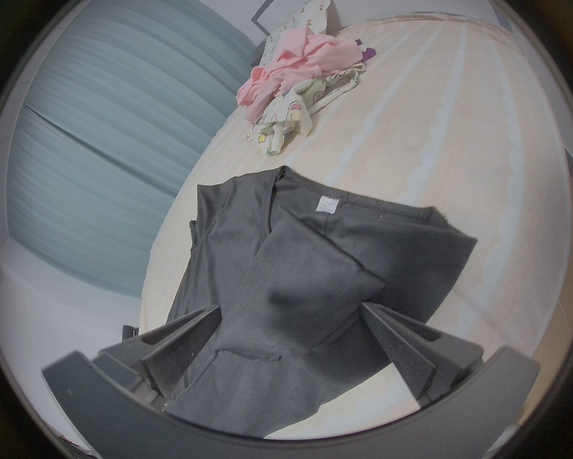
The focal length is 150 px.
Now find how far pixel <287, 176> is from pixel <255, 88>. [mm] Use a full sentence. The estimated distance from pixel <287, 176> to pixel <255, 88> is 239 millimetres.
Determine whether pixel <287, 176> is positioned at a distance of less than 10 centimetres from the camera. no
